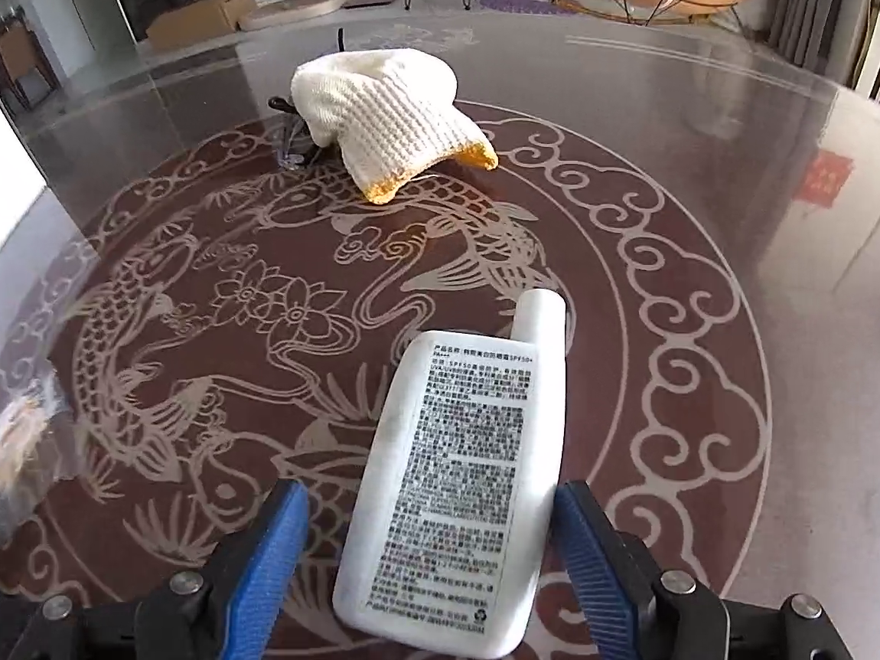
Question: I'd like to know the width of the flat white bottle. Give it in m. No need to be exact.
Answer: 0.05

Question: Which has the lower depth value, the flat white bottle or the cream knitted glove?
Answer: flat white bottle

